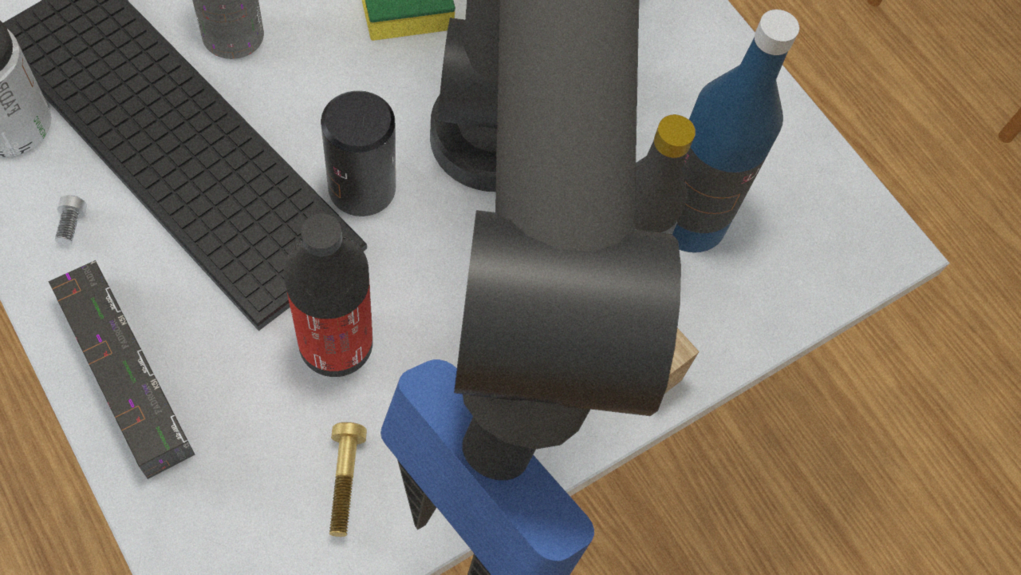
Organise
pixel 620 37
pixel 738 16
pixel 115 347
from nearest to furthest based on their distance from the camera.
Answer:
pixel 620 37 < pixel 115 347 < pixel 738 16

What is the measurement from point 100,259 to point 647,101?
0.569 m

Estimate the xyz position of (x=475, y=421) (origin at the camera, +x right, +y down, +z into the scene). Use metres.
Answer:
(-0.021, 0.077, 0.657)

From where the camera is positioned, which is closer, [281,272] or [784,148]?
[281,272]

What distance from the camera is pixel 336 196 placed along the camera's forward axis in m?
1.085

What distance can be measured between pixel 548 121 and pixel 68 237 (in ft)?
2.125

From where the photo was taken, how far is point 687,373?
1.062m

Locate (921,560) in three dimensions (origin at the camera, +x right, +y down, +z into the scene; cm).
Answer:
(65.0, 43.1, 179.6)

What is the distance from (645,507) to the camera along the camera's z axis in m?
1.795

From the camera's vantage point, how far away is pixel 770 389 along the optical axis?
190.2cm

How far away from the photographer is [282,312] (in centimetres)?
105.1

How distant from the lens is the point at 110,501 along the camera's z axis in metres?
0.964

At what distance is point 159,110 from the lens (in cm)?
111.8

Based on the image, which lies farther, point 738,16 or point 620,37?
point 738,16

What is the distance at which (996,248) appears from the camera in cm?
206.3

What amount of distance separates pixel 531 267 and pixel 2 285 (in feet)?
2.232

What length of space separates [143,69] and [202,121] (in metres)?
0.088

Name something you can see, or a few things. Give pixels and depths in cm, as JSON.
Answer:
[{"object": "bottle", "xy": [733, 135], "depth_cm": 94.5}, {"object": "bolt", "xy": [344, 473], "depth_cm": 96.9}]
